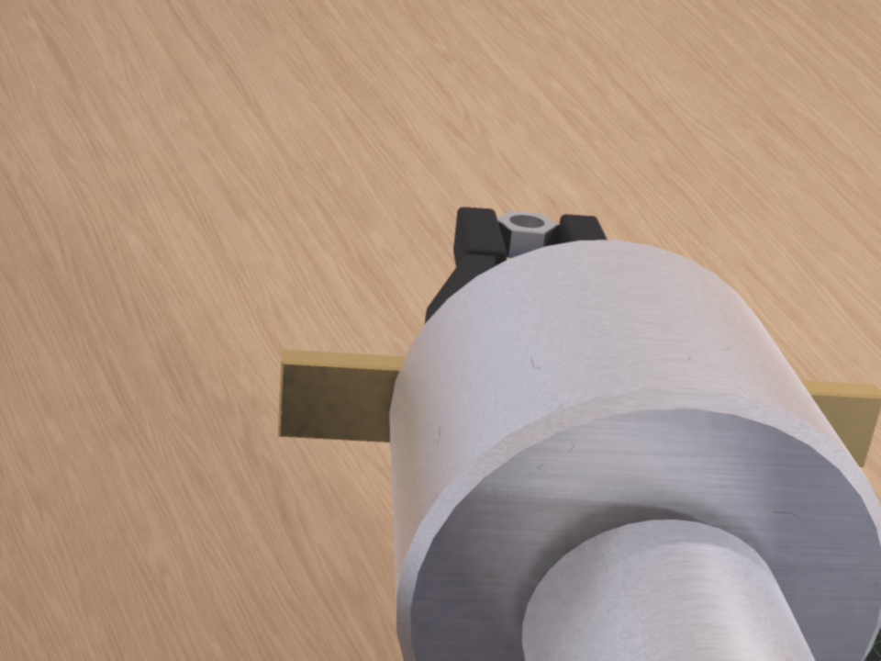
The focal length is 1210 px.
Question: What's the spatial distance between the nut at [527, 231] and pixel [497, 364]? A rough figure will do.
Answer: 6 inches

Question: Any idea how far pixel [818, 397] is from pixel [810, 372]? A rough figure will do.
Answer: 69 inches

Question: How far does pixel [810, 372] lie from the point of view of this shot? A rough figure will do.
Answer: 76 inches

